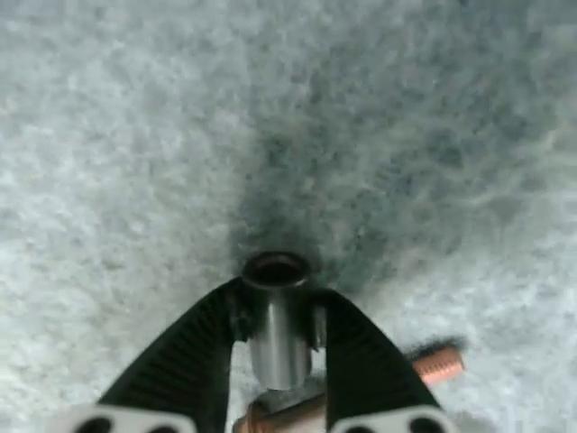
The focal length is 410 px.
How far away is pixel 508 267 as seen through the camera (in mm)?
107

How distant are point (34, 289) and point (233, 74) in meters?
0.082

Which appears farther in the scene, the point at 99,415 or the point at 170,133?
the point at 170,133

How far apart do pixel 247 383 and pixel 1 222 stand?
0.280 feet

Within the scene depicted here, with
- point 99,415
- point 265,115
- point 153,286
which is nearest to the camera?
point 99,415

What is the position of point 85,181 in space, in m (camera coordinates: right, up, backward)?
(-0.051, 0.008, -0.097)

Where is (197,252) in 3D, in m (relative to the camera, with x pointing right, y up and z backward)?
(-0.027, -0.009, -0.107)

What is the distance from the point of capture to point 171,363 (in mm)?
87

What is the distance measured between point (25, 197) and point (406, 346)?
11.0 cm

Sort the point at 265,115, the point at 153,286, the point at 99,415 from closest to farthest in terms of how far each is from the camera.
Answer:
the point at 99,415 < the point at 265,115 < the point at 153,286

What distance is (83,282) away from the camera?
11.1cm

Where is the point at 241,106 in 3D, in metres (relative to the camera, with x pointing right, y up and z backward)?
(-0.013, 0.024, -0.090)

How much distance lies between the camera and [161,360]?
0.286 feet

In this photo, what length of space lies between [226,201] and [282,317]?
32 millimetres

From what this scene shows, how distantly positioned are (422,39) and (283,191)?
1.75 inches

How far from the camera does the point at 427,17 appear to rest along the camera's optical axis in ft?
0.265

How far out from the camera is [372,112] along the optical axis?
3.53 inches

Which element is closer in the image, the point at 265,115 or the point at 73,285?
the point at 265,115

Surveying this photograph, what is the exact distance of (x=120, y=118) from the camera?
9.0cm

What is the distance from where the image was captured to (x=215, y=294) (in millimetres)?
110

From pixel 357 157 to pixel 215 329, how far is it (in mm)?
54

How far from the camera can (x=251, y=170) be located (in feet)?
0.317

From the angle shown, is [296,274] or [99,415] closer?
[99,415]
